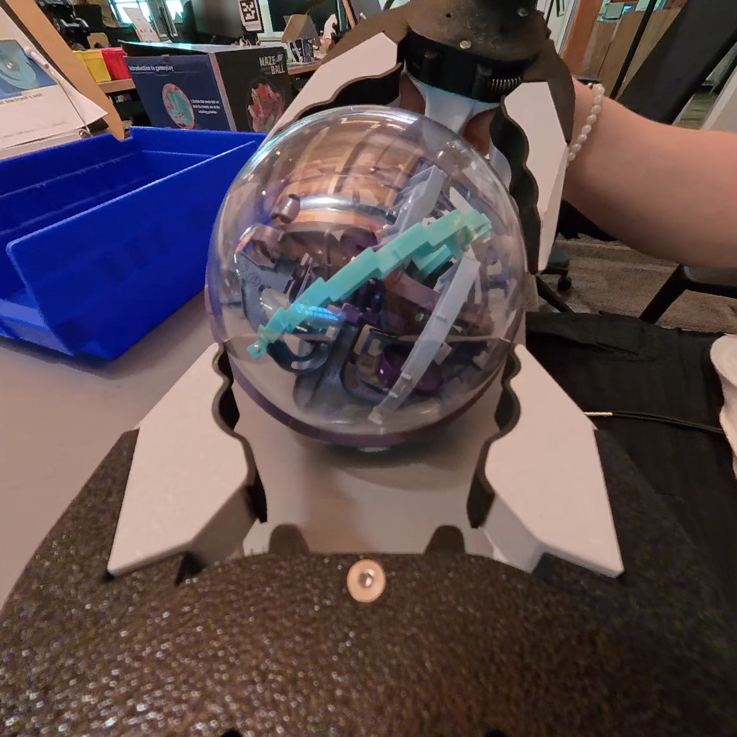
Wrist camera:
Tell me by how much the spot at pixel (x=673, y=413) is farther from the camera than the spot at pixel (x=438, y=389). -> 14.7 cm
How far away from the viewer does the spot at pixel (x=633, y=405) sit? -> 27.7 cm
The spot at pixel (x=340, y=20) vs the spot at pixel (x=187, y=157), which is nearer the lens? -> the spot at pixel (x=187, y=157)
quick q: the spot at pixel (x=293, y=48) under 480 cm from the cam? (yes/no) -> yes
